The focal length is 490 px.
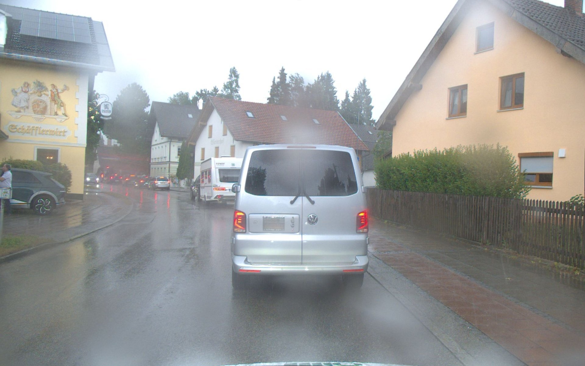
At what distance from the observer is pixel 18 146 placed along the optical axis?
2476 centimetres

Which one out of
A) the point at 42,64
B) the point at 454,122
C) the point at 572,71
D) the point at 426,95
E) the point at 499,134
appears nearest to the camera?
the point at 572,71

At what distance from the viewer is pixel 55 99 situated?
25493 millimetres

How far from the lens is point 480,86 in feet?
61.0

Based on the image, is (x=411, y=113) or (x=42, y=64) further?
(x=42, y=64)

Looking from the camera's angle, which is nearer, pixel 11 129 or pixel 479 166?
pixel 479 166

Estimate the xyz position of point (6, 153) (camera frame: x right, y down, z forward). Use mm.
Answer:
(-14501, -1247, 24497)

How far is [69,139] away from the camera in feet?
84.7

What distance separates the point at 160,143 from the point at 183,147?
13824mm

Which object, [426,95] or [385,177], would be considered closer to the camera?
[385,177]

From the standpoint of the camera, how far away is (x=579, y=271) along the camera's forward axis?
7644 mm

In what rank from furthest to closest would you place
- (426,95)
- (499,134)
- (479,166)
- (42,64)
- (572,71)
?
1. (42,64)
2. (426,95)
3. (499,134)
4. (572,71)
5. (479,166)

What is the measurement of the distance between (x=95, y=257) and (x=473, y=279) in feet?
23.6

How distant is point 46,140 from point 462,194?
71.1ft

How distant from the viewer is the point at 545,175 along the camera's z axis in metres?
19.2

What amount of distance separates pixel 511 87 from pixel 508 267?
11007 millimetres

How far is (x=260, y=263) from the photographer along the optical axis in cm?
608

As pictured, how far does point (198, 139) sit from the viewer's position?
183 feet

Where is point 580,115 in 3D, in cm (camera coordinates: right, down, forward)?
(867, -188, 1503)

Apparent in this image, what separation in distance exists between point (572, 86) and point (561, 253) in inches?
352

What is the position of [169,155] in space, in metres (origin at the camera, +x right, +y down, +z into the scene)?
(-18.06, -3.31, 69.74)

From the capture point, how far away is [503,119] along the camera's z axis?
17.6 meters

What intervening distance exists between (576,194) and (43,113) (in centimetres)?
2415
